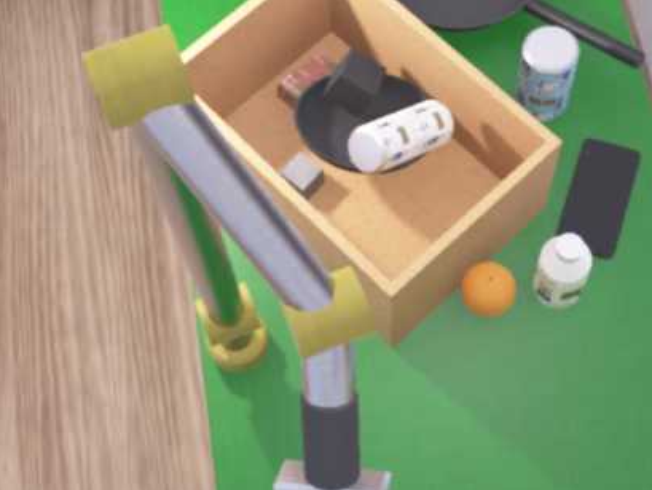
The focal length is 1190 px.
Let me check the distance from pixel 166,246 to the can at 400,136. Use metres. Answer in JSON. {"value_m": 1.12}
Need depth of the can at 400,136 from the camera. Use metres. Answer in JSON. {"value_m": 1.29}
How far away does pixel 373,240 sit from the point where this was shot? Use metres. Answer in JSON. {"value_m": 1.45}
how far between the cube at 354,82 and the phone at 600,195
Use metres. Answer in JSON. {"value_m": 0.33}
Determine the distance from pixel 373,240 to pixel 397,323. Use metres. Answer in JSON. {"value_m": 0.15}
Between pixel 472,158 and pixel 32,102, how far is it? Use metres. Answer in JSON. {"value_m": 1.28}
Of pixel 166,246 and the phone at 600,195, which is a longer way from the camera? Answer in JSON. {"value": "pixel 166,246"}
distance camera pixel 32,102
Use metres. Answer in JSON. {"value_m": 2.48}
